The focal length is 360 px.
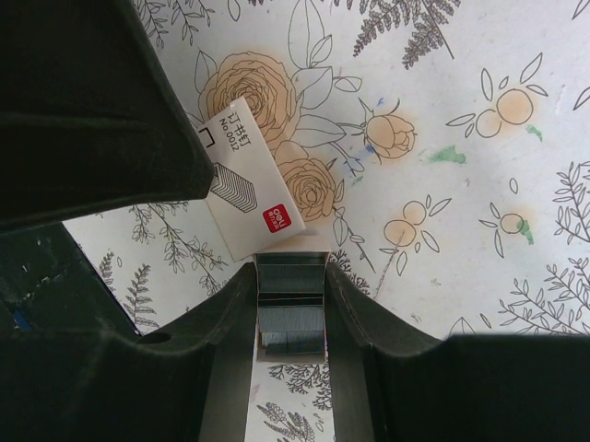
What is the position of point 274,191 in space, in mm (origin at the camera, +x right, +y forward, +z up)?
(-8, 131, 12)

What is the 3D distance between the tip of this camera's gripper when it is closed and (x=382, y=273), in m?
0.04

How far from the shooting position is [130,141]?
9.5cm

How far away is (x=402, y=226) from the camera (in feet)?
0.48

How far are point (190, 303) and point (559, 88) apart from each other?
17.4cm

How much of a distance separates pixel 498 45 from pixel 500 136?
3.1cm

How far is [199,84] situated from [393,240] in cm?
10.2

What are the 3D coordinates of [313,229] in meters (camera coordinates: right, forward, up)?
(0.008, 0.154, -0.002)

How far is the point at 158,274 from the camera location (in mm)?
176

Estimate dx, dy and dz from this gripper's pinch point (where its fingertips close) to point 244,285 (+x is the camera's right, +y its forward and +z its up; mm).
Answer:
(-14, -36, 0)

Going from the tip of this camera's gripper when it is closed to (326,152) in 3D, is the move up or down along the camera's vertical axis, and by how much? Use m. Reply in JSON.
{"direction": "up", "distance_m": 0.048}

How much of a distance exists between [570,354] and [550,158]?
124 millimetres

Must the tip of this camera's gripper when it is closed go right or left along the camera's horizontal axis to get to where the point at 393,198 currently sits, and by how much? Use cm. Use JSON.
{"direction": "right", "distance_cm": 4.0}

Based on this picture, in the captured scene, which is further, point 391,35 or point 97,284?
point 97,284

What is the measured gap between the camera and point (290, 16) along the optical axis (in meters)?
0.13

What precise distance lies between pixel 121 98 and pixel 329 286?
0.260 feet

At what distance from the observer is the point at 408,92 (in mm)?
133

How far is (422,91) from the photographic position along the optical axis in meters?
0.13

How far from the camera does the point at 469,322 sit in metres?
0.15

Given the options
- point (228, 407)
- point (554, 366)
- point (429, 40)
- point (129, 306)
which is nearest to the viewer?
point (554, 366)

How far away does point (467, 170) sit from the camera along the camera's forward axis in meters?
0.14

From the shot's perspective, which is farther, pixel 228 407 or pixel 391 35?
pixel 391 35

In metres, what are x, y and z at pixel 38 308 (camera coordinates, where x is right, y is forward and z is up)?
(-0.144, 0.201, -0.047)

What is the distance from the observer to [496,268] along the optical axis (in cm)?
14.4

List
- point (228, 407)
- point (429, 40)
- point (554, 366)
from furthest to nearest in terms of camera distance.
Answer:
point (429, 40), point (228, 407), point (554, 366)

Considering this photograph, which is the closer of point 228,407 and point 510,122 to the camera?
point 228,407

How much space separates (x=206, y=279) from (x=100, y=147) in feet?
0.31
